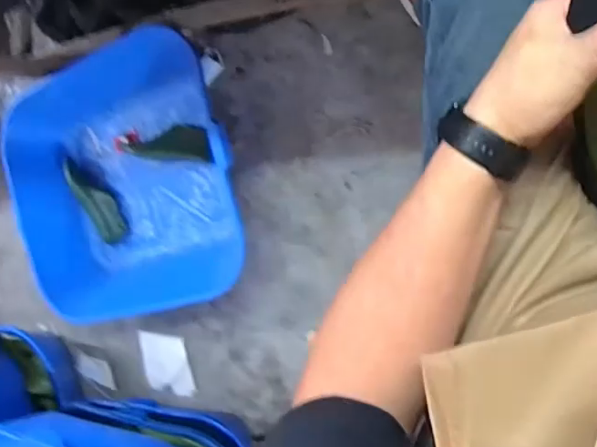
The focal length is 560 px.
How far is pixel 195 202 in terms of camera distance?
3.997ft

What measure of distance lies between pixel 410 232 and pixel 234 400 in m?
1.056

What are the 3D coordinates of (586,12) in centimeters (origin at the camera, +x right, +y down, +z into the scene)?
(15.7, -12.0, 26.8)

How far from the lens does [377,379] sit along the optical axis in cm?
34.6

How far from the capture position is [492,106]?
1.034ft

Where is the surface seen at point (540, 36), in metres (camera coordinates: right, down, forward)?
(0.139, -0.111, 0.294)

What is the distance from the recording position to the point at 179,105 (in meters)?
1.111

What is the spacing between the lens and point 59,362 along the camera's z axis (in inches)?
56.38

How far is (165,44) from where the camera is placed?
1095mm

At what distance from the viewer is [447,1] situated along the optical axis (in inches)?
16.37

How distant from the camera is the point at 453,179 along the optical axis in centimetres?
32.9

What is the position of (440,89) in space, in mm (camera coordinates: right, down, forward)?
(111, -107, 429)

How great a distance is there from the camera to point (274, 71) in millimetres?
1074
